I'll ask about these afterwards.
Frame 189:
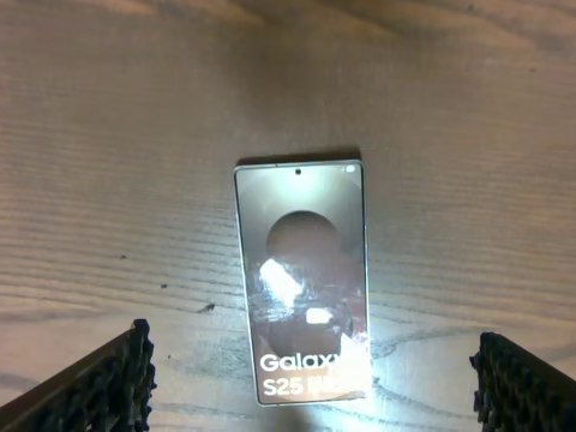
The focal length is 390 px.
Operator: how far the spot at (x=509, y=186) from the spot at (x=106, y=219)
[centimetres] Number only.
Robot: 25.5
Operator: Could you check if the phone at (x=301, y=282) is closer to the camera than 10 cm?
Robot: no
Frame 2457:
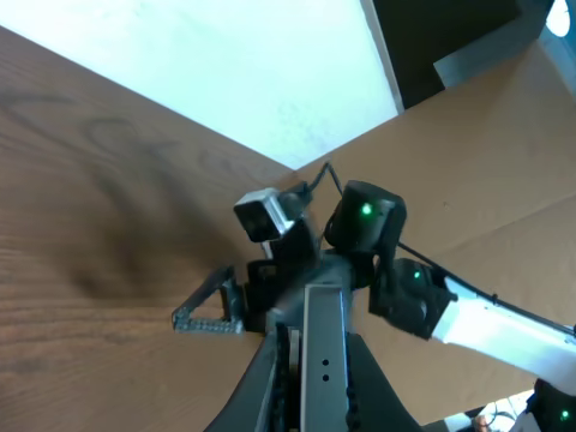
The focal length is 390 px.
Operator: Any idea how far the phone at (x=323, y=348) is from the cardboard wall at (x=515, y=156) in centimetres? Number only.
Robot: 108.0
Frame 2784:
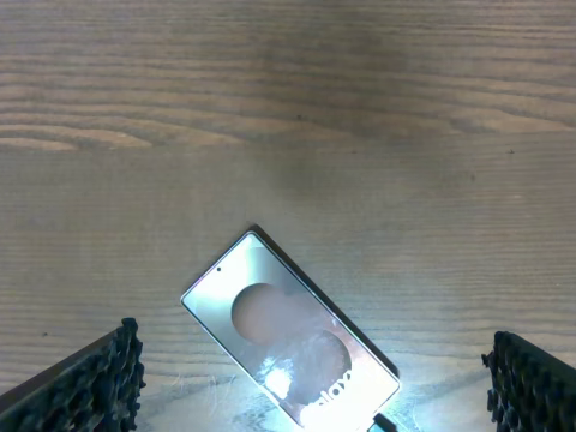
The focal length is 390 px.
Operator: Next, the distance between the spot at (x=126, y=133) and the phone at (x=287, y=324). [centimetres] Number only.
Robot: 19.8
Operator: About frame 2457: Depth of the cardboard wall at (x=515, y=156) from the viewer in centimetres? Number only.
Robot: 96.8
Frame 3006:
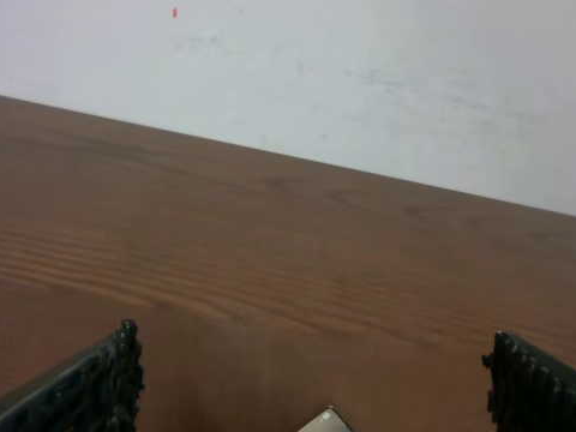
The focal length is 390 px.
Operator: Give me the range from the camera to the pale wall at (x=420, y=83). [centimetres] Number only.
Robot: 55.6
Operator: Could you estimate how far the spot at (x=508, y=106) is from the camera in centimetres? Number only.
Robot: 56.3
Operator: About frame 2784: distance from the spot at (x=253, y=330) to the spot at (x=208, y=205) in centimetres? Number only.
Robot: 10.3
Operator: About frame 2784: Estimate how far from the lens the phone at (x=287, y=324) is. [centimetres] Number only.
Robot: 30.2
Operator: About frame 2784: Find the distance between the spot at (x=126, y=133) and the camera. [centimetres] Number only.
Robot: 32.5
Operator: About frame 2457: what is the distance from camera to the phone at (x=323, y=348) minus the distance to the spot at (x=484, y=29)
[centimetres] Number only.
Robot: -80.5
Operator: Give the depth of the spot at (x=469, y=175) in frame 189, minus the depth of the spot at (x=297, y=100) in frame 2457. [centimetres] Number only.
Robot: -58.9
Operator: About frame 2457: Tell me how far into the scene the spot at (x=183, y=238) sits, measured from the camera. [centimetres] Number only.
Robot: 55.9
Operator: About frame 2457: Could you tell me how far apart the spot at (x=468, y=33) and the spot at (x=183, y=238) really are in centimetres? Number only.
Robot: 80.0
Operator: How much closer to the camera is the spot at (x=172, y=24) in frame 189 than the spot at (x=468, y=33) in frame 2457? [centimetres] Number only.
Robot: 65.3
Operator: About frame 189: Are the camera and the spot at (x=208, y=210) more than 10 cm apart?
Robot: yes
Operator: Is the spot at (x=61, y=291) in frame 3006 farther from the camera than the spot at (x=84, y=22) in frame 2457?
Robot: no
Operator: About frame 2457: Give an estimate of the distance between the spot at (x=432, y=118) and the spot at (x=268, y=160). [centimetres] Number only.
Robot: 47.3
